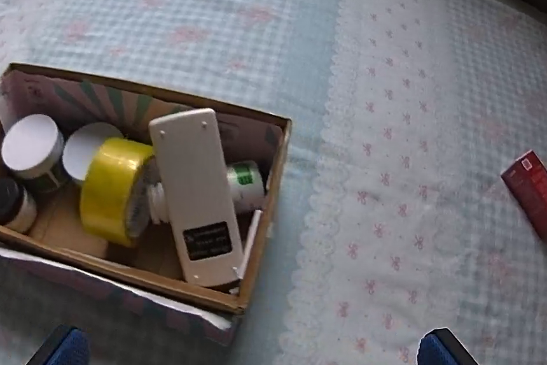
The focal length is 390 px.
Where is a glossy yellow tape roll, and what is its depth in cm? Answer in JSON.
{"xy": [112, 189], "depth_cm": 31.1}
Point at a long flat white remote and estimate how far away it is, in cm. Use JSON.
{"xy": [195, 192], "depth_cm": 33.7}
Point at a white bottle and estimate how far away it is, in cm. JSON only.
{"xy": [246, 183], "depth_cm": 36.2}
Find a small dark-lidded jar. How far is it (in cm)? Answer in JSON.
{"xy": [4, 199], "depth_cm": 34.1}
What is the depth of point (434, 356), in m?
0.100
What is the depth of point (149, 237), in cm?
38.8
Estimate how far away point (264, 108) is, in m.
0.450
